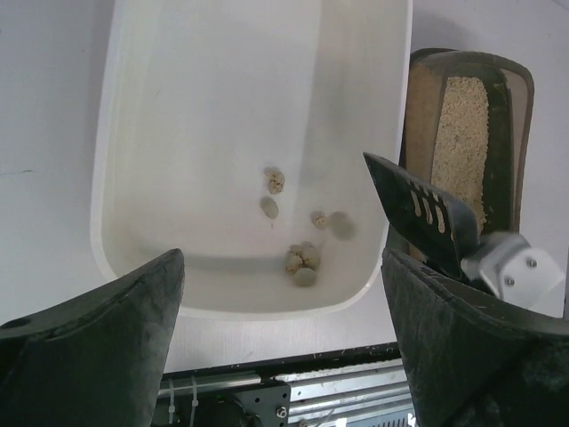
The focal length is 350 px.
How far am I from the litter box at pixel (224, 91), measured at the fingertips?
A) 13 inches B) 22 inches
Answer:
A) 13 inches
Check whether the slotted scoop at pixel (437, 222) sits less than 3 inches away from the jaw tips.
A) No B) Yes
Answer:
A) No
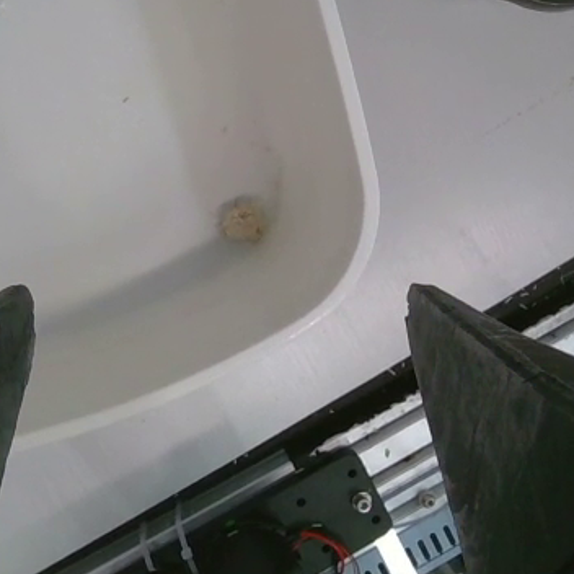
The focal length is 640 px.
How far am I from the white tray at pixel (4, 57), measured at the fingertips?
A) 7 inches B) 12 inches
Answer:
B) 12 inches
